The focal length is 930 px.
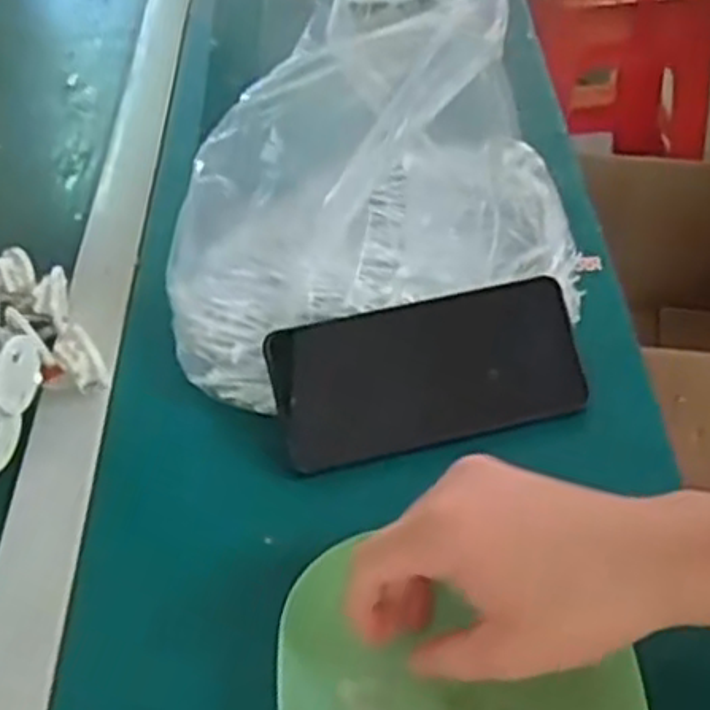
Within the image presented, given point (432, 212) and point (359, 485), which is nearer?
point (359, 485)

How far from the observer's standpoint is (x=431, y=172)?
1.816 feet

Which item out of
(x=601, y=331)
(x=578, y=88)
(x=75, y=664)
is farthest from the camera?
(x=578, y=88)

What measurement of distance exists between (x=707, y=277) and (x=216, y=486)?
1.315 meters

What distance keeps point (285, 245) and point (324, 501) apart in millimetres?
170

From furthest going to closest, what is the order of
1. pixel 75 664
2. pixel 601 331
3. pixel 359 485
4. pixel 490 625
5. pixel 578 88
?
pixel 578 88, pixel 601 331, pixel 359 485, pixel 75 664, pixel 490 625

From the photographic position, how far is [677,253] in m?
1.590

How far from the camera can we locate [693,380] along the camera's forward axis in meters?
1.150

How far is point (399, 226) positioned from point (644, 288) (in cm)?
120.4

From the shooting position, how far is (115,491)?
19.40 inches

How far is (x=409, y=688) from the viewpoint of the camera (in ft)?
1.242

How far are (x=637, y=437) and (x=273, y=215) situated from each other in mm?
249

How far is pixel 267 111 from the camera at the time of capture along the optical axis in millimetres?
573

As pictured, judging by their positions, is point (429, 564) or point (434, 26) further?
point (434, 26)

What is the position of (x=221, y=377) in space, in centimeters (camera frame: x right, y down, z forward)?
(-7.2, 1.3, 50.9)

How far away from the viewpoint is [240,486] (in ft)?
1.564

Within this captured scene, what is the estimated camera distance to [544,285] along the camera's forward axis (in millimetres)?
512

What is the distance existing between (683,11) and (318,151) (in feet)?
3.541

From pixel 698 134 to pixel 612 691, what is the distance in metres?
1.676

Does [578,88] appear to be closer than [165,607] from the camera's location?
No

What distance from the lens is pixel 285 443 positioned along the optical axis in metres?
0.482

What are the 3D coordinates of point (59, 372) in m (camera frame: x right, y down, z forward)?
(-0.159, 0.010, 0.514)

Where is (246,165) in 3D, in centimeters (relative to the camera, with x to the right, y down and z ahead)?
(-6.3, -11.1, 56.5)
